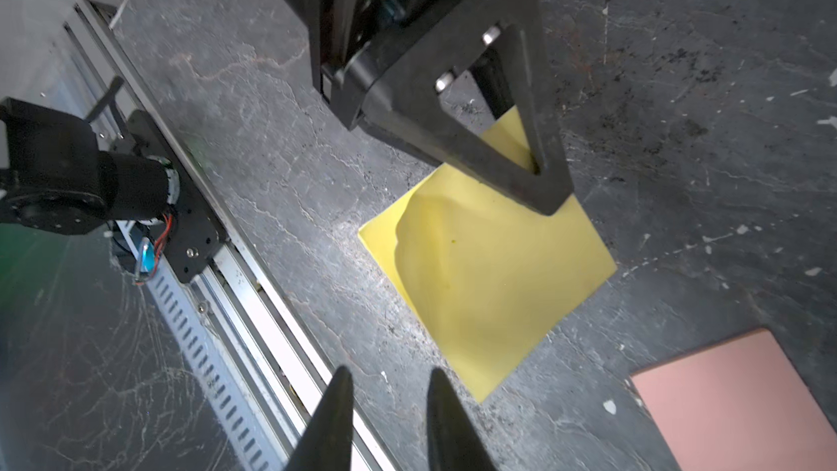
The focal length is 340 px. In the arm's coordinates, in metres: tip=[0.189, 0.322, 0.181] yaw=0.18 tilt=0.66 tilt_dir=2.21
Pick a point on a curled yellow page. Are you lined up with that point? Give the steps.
Curled yellow page: at (489, 267)
Where the gripper would land if lowered vertically: (468, 289)
Offset right in the picture ~ 0.023 m
Offset up in the picture ~ 0.027 m
Picture right, in the arm's axes = (cos(yaw), sin(yaw)) = (cos(0.18), sin(0.18)) = (0.984, 0.179)
Picture up, in the arm's axes = (-sin(yaw), cos(yaw)) = (-0.179, 0.984)
Move = offset right * picture right + offset up * picture up = 0.023 * (0.984, 0.179) + 0.027 * (-0.179, 0.984) = (0.018, 0.031) m
Goal = tip + move = (0.189, 0.322) + (0.018, 0.031) = (0.207, 0.353) m
Length of the move = sqrt(0.018**2 + 0.031**2) = 0.036 m
Lined up (within 0.02 m)? 0.036 >= 0.02, so no
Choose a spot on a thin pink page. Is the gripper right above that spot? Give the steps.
Thin pink page: at (736, 413)
Where the gripper would land if lowered vertically: (468, 289)
Offset right in the picture ~ 0.154 m
Offset up in the picture ~ -0.058 m
Picture right, in the arm's axes = (cos(yaw), sin(yaw)) = (cos(0.18), sin(0.18)) = (0.984, 0.179)
Picture up, in the arm's axes = (-sin(yaw), cos(yaw)) = (-0.179, 0.984)
Move = offset right * picture right + offset up * picture up = 0.154 * (0.984, 0.179) + (-0.058) * (-0.179, 0.984) = (0.162, -0.030) m
Goal = tip + move = (0.189, 0.322) + (0.162, -0.030) = (0.351, 0.292) m
Length of the move = sqrt(0.162**2 + (-0.030)**2) = 0.165 m
Lined up (within 0.02 m)? 0.165 >= 0.02, so no
